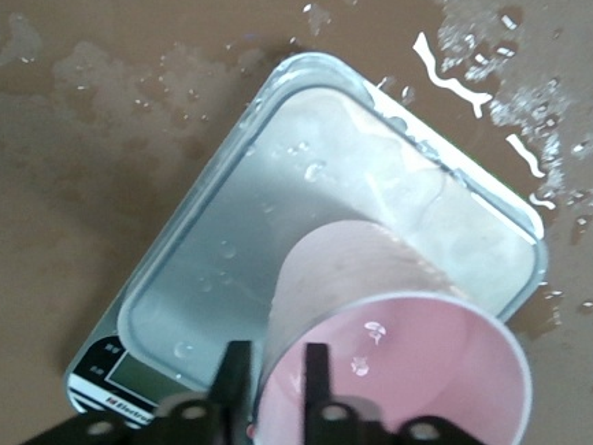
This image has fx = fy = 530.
Operator: Compared with pixel (551,336), is pixel (206,14) closer to the camera? True or false?
Robot: true
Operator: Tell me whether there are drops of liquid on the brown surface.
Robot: Yes, there are drops of liquid on the brown surface.
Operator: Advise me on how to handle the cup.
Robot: Grip the cup gently but securely by its wall, since it may be wet and slippery, and keep it from tipping.
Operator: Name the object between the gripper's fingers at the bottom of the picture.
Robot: It is a pink cup.
